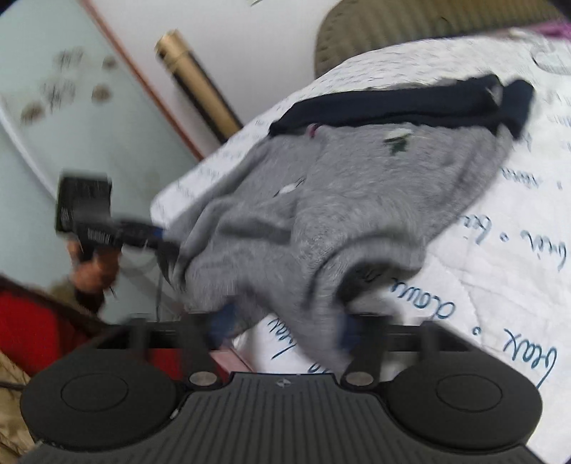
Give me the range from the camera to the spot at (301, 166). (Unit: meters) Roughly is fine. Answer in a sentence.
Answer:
The z-distance from the camera to the spot at (301, 166) is 0.35 meters.
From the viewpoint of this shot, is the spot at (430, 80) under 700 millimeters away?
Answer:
yes
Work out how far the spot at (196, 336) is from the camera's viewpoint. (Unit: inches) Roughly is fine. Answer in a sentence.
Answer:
The camera is separated from the spot at (196, 336) by 3 inches.
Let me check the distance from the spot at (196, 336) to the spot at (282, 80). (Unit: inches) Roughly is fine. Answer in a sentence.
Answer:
The 3D distance between the spot at (196, 336) and the spot at (282, 80) comes to 50 inches.
